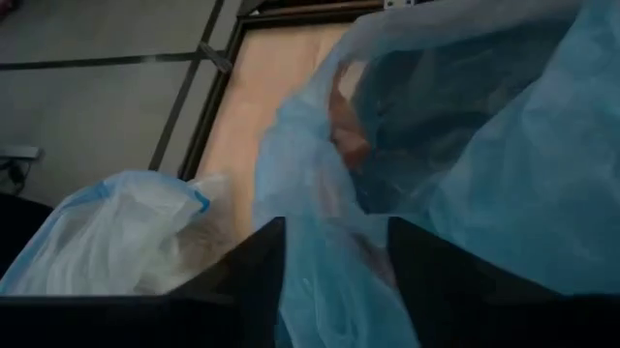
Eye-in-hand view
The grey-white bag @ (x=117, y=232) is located 13.9 inches from the end effector's fingertips.
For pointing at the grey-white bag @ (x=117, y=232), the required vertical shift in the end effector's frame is down.
